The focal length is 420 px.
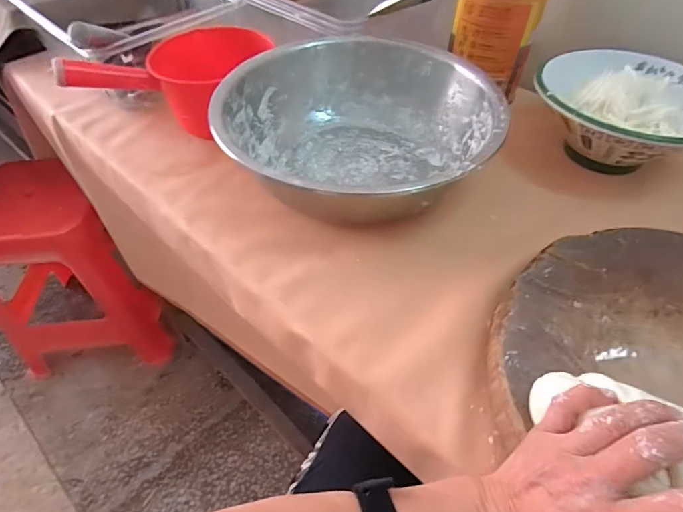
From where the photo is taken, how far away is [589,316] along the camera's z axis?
0.37 m

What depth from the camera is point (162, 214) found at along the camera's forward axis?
0.53 m

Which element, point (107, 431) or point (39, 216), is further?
point (107, 431)

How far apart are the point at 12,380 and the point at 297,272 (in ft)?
3.71

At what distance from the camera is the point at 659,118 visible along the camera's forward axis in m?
0.50

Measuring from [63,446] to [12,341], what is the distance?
0.35m

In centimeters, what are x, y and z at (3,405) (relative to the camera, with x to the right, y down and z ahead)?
(-88.0, 38.8, 108.6)

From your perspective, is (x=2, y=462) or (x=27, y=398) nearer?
(x=2, y=462)

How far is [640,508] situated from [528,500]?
2.24 inches

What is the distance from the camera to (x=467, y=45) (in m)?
0.63

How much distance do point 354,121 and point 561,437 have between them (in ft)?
1.72

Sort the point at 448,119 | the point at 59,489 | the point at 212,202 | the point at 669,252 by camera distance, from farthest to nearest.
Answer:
the point at 59,489 > the point at 448,119 > the point at 212,202 > the point at 669,252

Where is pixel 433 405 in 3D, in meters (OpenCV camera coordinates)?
(0.078, 0.127, 0.354)

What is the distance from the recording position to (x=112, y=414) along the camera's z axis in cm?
106.3

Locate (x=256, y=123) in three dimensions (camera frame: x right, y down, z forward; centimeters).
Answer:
(-11.7, -18.1, 57.2)

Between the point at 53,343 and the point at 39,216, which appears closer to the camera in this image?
the point at 39,216

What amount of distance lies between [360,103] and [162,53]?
0.30 meters

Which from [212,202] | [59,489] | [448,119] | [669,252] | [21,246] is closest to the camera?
[669,252]

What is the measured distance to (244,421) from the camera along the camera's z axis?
3.487 feet

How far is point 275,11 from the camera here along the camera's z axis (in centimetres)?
71.7

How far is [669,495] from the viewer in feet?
0.69

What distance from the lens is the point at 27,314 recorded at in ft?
3.80

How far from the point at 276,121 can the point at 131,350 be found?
87.0 cm
